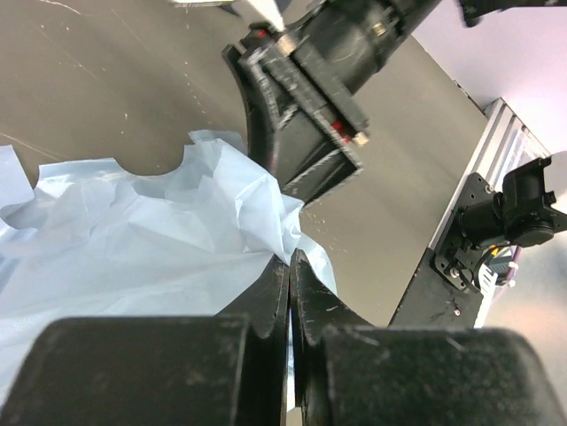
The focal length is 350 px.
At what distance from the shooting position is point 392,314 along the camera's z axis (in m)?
0.422

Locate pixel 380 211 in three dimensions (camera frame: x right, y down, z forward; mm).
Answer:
(123, -3, 459)

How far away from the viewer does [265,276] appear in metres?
0.110

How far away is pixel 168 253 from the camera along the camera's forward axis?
30.9cm

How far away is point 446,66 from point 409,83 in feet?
0.564

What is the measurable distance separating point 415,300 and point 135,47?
1.460 feet

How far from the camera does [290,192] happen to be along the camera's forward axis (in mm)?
232

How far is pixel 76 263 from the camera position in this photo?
290 mm

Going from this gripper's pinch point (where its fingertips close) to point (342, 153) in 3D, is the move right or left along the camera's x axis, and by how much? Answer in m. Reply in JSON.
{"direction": "right", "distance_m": 0.034}

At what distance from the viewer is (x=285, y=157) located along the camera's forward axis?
0.716 ft

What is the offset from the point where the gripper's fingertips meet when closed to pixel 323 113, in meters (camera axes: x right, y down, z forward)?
(0.021, -0.080, 0.061)

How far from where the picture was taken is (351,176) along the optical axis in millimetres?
229

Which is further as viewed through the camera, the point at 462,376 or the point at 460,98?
the point at 460,98

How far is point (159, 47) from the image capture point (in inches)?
15.22

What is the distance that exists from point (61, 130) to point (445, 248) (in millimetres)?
474

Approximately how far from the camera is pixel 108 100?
0.346 metres

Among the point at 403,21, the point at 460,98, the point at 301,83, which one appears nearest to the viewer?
the point at 301,83

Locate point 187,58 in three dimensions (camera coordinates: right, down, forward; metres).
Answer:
(-0.116, -0.180, 0.398)

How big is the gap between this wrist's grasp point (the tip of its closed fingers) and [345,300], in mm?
271

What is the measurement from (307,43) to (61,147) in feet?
0.836

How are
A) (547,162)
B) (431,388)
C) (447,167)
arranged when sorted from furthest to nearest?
(447,167) → (547,162) → (431,388)

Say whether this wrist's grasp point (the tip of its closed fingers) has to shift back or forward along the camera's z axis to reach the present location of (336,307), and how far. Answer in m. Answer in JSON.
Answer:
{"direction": "back", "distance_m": 0.064}

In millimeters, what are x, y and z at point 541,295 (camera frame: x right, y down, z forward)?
(409, 133, 552)

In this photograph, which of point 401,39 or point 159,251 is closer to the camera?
point 401,39

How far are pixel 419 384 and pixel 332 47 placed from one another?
21.2 cm

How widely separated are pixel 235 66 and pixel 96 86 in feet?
0.619

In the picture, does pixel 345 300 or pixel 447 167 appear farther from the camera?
pixel 447 167
